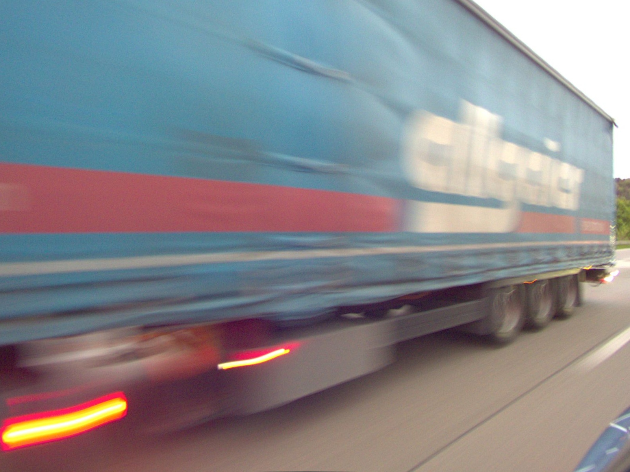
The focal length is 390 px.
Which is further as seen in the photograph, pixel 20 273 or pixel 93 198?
pixel 93 198

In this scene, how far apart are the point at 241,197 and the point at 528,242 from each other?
462 cm

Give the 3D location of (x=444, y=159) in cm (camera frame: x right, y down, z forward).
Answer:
(133, -75, 404)

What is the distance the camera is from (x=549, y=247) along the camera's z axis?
6.02m

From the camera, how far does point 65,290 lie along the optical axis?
1.78m

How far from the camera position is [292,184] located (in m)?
2.64

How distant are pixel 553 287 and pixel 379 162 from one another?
4793 mm

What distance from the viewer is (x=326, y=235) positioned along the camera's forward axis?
2869 millimetres

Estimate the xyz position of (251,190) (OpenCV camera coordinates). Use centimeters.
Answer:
(-40, -27, 244)

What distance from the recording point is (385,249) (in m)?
3.19

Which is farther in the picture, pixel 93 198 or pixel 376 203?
pixel 376 203

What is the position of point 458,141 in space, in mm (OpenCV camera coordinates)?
(1546, -980, 4236)

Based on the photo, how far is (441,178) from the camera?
156 inches

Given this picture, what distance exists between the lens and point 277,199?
2.57 metres

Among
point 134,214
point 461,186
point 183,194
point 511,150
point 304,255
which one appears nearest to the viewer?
point 134,214

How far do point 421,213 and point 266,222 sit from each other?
1.74 metres

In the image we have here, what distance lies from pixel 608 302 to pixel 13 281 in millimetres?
10402

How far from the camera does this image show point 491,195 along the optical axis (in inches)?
188

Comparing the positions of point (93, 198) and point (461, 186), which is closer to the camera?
point (93, 198)

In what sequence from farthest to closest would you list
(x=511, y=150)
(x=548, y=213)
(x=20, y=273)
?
(x=548, y=213)
(x=511, y=150)
(x=20, y=273)

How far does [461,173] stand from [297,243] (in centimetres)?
242

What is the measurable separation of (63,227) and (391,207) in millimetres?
2402

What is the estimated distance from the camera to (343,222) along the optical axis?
9.77ft
